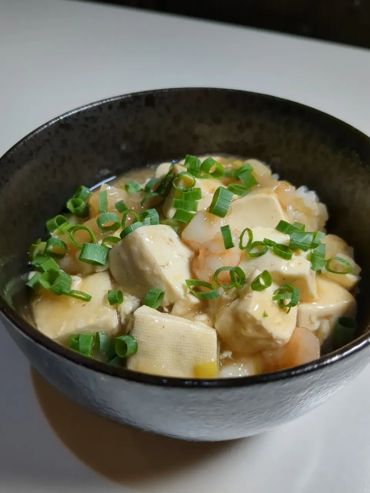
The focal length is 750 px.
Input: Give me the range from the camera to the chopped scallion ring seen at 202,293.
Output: Its depth is about 239 millimeters.
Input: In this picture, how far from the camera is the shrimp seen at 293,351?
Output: About 230 millimeters.
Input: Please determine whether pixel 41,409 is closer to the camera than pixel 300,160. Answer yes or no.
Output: yes
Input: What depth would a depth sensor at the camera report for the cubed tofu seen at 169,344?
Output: Looks like 224 millimeters.
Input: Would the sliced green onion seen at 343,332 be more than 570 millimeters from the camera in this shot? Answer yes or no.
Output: no
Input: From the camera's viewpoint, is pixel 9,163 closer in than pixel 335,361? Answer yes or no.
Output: no
